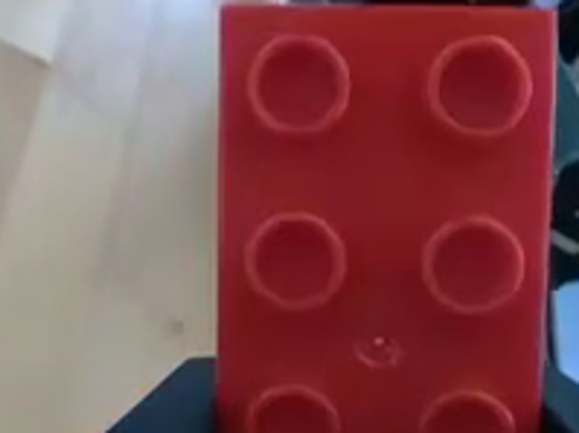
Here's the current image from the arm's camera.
The distance between the lens and the point at <496, 94> is 86 mm.
Relative to the camera, the point at <123, 210> sits at a depth of 472 mm.
The scene depth at the point at <245, 149> is 88 mm.
The point at <379, 355> sits 88 mm from the camera.
In this photo, of the point at <487, 152> and the point at <114, 233>, the one closer to the camera is the point at <487, 152>.
The camera is separated from the point at <193, 393> by 93 mm.
The vector from the point at <193, 393> to the point at <496, 94> has a length of 41 mm.
